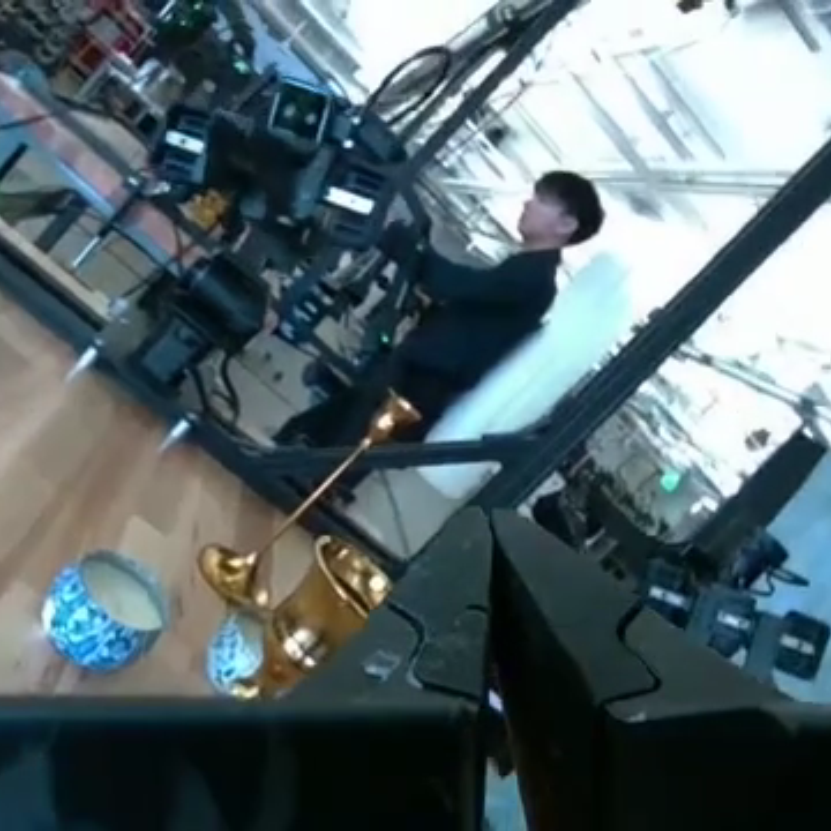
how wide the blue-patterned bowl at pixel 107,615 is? 6.0 cm.
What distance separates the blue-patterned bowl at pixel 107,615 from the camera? 37.7 cm.
